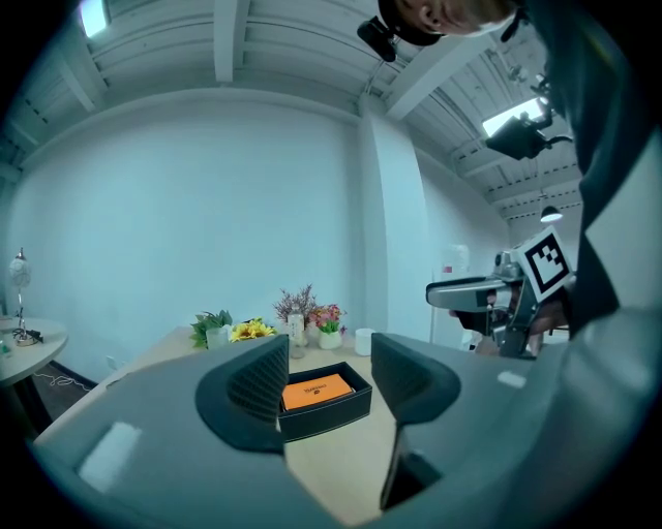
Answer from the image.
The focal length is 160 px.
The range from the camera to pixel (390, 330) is 1.001 meters.
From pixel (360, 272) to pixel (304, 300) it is 0.669 meters.
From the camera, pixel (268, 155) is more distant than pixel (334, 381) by 0.681 meters.
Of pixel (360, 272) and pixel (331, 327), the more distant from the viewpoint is pixel (360, 272).
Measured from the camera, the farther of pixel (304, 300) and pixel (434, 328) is pixel (434, 328).
